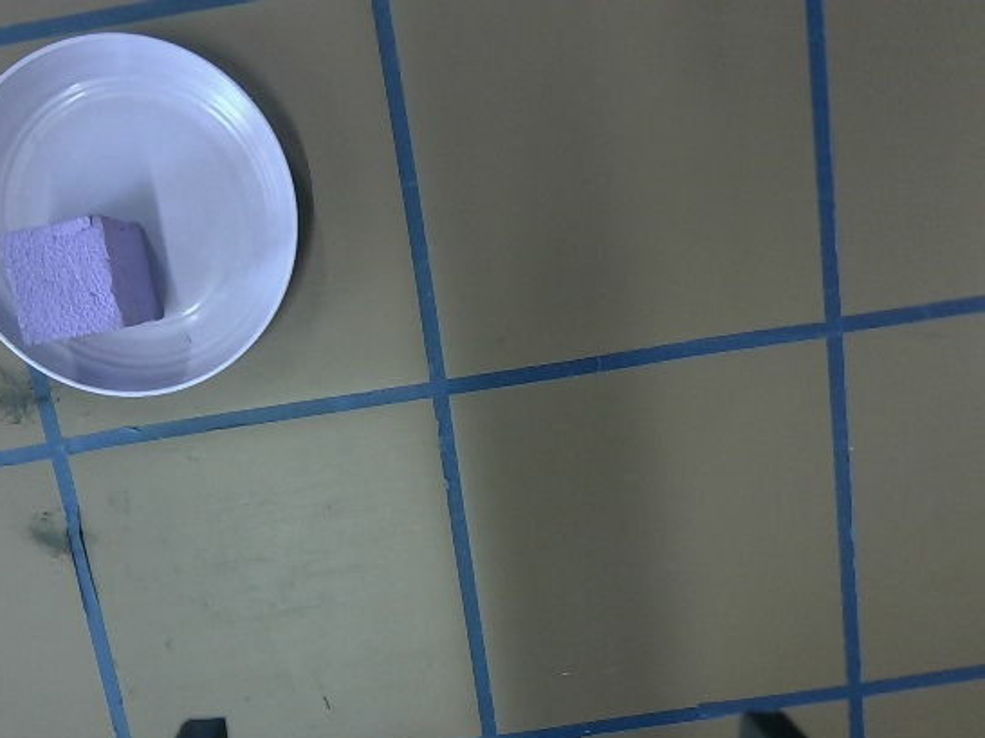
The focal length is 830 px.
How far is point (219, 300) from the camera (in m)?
0.498
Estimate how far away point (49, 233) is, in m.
0.432
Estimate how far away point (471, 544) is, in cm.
52.9
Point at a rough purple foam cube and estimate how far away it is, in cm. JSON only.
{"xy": [76, 271], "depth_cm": 43.5}
